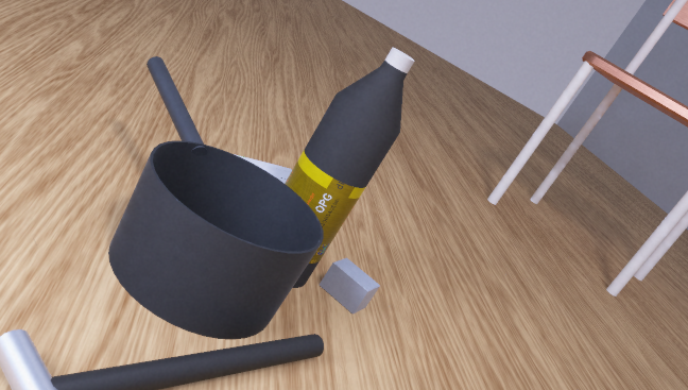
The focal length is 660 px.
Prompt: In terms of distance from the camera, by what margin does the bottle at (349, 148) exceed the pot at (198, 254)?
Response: Roughly 14.3 centimetres farther from the camera.

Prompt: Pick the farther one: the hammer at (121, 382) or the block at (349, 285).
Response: Probably the block.

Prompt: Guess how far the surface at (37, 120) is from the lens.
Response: Its depth is about 84.7 centimetres.

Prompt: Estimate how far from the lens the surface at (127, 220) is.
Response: Somewhere near 65.4 centimetres.

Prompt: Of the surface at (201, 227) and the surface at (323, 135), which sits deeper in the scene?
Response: The surface at (323, 135) is more distant.

